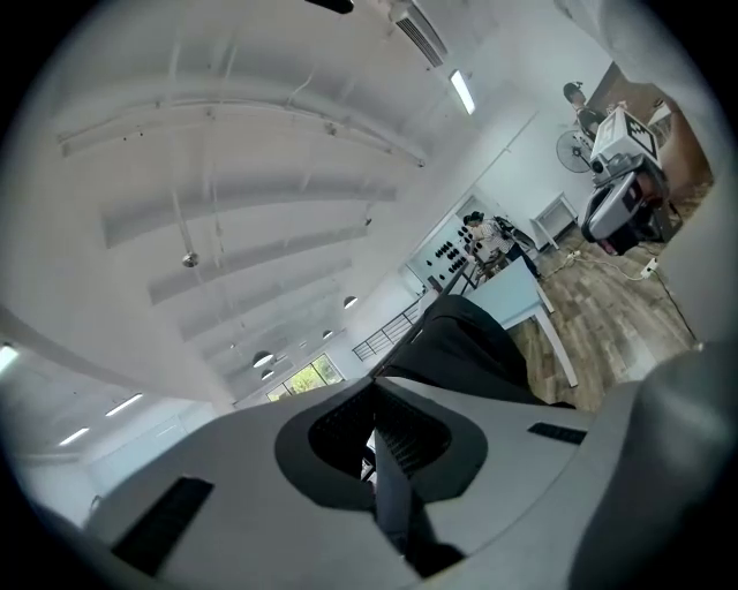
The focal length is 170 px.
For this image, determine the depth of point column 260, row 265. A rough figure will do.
about 322cm
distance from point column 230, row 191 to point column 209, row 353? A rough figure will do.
about 411cm
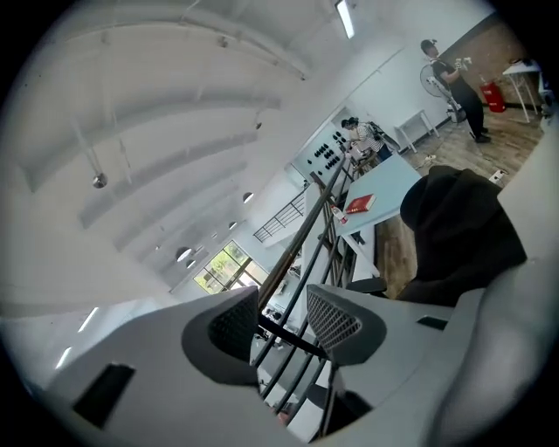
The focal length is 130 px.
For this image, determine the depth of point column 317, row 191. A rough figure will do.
about 424cm
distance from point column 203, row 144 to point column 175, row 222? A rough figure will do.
about 267cm
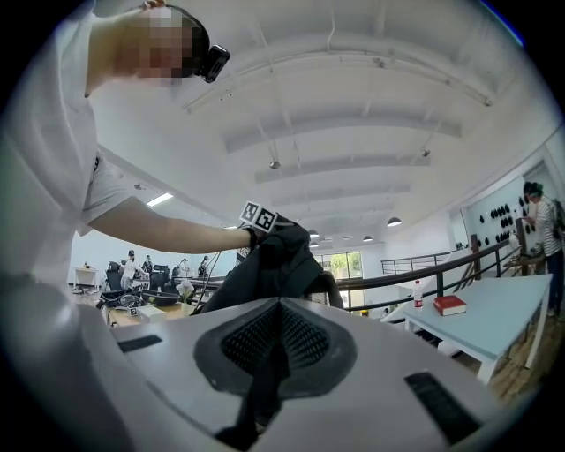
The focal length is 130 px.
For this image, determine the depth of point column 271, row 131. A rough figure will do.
about 217cm
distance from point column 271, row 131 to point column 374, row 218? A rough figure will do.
about 583cm
